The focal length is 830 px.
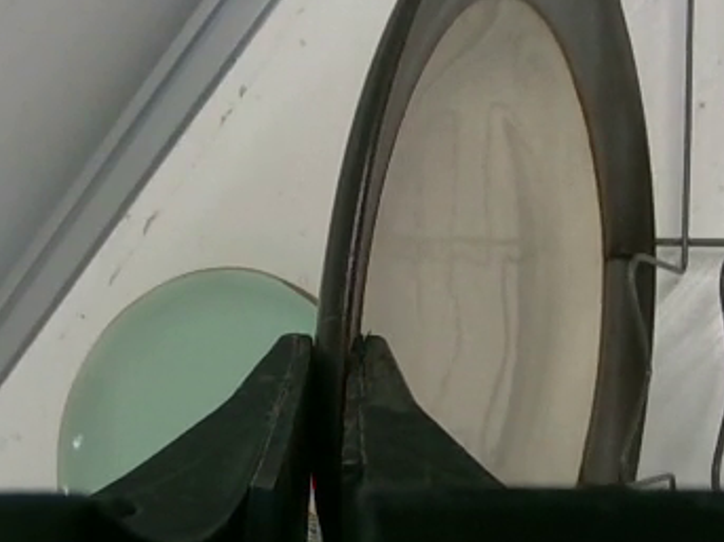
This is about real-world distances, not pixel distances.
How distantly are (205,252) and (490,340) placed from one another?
0.861 ft

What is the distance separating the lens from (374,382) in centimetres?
11.7

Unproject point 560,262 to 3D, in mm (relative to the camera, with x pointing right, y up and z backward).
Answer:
(60, 3, -251)

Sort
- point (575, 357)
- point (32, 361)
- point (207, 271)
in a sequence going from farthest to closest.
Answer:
point (32, 361)
point (207, 271)
point (575, 357)

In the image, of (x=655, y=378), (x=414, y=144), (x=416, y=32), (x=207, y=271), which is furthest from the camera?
(x=207, y=271)

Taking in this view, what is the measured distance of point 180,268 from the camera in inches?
17.92

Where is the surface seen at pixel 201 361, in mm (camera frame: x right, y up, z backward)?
(-84, -47, -431)

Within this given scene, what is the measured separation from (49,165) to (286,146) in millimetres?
167

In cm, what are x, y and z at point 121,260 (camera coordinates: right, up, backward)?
(-13.8, 0.6, -47.3)

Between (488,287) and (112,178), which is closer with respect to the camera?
(488,287)

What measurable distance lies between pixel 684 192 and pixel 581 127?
0.398 feet

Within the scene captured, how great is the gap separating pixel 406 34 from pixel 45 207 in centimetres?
43.1

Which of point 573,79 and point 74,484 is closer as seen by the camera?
point 573,79

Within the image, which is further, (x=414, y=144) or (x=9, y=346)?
(x=9, y=346)

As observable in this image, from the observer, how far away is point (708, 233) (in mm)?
346

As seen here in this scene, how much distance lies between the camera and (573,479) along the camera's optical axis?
26.6 cm

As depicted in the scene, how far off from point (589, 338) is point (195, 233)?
0.820 ft

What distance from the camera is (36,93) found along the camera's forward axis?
0.468 metres

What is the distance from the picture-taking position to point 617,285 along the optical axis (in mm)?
284

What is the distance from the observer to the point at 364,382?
118 millimetres

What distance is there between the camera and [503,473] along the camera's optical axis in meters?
0.225

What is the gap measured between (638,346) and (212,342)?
22.3 cm

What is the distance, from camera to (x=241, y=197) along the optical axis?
0.445 meters
